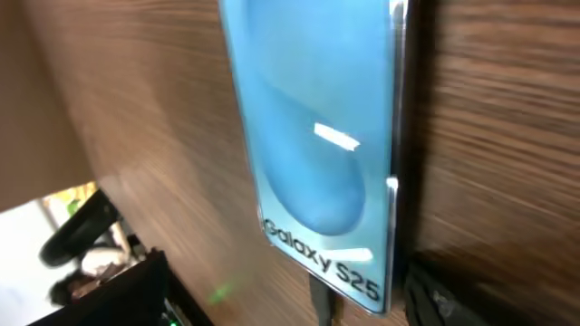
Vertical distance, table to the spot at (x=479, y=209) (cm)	0
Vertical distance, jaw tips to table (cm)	3
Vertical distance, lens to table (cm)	7
